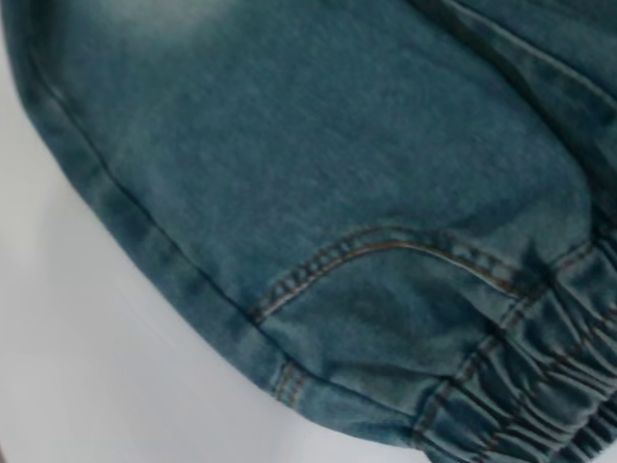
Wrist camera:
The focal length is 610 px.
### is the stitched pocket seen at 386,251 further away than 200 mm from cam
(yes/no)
Yes

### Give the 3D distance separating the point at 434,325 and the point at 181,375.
119 mm

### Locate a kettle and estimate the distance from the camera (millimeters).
There isn't a kettle in this view.

